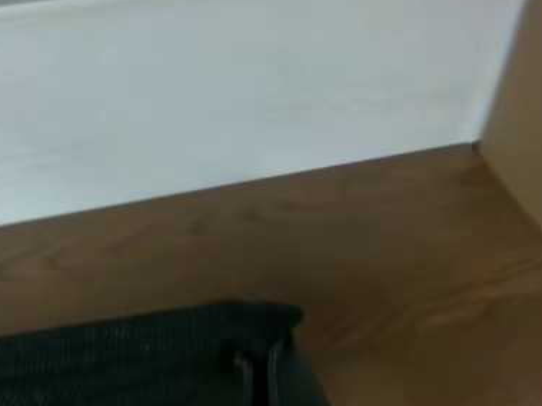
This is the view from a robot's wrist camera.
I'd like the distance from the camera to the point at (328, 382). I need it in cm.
~60.3 centimeters
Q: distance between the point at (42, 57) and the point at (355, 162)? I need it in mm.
~561 millimeters
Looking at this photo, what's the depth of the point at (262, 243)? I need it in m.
~0.766 meters
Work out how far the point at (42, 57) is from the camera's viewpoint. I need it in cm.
~62.0 centimeters
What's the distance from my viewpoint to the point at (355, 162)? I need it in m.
~0.895 meters
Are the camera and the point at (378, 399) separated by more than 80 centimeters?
no
